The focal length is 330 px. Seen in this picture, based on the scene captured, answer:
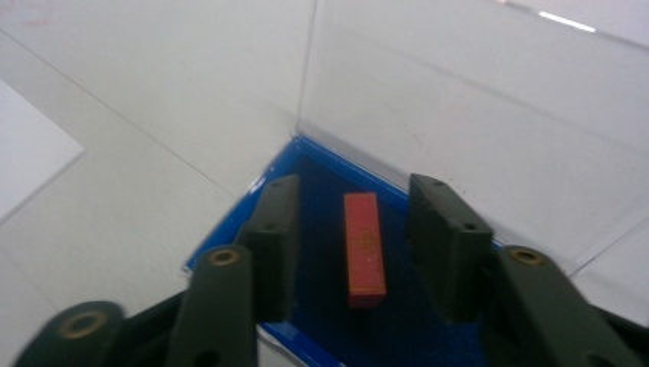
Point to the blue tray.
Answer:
[231, 225]

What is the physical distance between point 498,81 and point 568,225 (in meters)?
0.09

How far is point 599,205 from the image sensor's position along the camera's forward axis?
163 mm

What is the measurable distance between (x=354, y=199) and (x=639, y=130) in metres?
0.18

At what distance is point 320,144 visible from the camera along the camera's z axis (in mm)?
166

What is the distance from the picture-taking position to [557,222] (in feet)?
0.53

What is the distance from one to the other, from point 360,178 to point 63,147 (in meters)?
0.18

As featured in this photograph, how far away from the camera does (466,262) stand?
7.2 cm

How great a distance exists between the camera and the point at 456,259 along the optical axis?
7.2cm

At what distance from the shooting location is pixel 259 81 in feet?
0.70

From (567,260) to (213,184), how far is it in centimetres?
17.8

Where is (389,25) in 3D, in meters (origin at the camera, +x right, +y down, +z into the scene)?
(0.045, -0.109, 0.229)

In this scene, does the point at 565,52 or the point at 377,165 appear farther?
the point at 565,52

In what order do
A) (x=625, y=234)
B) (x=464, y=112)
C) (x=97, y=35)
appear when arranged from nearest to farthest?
(x=625, y=234) → (x=464, y=112) → (x=97, y=35)

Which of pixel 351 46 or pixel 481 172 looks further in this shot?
pixel 351 46

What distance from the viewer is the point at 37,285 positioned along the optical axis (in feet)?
0.53

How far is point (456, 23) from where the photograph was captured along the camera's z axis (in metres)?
0.23

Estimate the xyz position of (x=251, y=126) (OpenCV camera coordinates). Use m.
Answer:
(-0.043, -0.034, 0.197)
